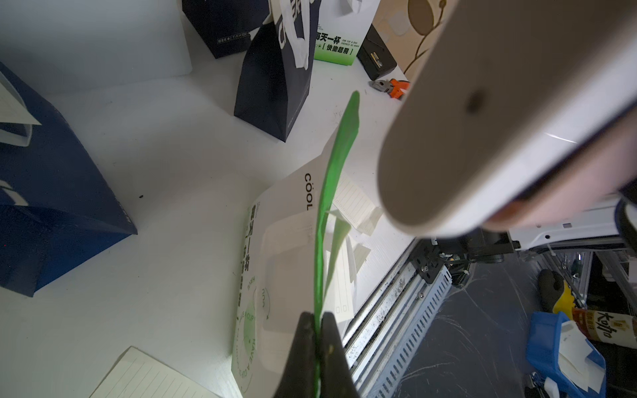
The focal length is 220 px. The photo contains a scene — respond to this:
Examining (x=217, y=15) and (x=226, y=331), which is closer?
(x=226, y=331)

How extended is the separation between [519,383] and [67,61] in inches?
37.87

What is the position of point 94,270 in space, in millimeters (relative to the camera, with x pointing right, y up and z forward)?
(-263, -79, 261)

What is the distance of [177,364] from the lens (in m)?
0.270

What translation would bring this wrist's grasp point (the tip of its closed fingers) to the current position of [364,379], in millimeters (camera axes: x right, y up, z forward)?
(75, -222, 261)

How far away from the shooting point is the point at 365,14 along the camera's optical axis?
0.424 metres

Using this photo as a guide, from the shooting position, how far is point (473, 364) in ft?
1.494

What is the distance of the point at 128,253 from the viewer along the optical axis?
10.91 inches

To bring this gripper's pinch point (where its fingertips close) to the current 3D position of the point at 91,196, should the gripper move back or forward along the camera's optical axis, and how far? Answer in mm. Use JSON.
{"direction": "forward", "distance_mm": 125}

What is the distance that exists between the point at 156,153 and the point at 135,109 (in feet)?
0.221

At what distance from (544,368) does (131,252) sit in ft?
2.720

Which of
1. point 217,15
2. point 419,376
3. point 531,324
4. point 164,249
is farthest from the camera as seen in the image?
point 531,324

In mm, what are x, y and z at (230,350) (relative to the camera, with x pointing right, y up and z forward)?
(-116, -189, 295)

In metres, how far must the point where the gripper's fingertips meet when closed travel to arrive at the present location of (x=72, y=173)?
0.271

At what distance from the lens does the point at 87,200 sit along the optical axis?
20.7 cm

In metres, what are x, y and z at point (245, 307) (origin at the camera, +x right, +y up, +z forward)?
(-0.087, -0.122, 0.265)

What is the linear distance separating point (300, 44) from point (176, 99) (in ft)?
0.695

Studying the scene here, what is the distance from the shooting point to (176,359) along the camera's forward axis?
271mm

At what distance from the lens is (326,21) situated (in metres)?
0.418

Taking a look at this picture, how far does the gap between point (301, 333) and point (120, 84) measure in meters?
0.420

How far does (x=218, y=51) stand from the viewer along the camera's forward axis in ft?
1.252

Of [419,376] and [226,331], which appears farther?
[419,376]

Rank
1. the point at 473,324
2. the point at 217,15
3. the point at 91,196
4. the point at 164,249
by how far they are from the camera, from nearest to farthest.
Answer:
the point at 91,196 → the point at 164,249 → the point at 217,15 → the point at 473,324

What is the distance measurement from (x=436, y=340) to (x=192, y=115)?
0.579 m

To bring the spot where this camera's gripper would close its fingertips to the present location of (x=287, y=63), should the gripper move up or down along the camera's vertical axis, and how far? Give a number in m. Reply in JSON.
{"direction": "up", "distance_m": 0.204}

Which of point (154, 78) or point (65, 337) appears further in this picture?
point (154, 78)

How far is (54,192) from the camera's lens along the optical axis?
0.170m
